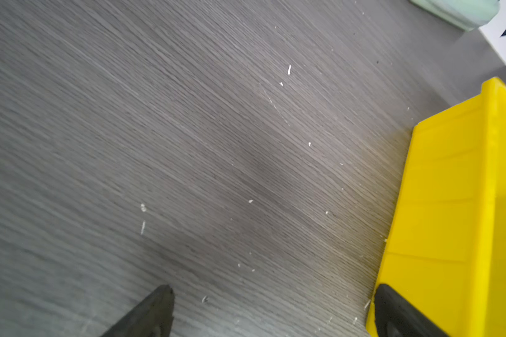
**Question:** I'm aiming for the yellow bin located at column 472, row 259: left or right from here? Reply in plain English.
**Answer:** The yellow bin located at column 472, row 259 lies to the gripper's right.

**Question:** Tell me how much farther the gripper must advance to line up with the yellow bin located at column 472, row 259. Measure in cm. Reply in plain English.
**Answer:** The remaining forward travel before the fingers are even with the yellow bin located at column 472, row 259 is 3.2 cm.

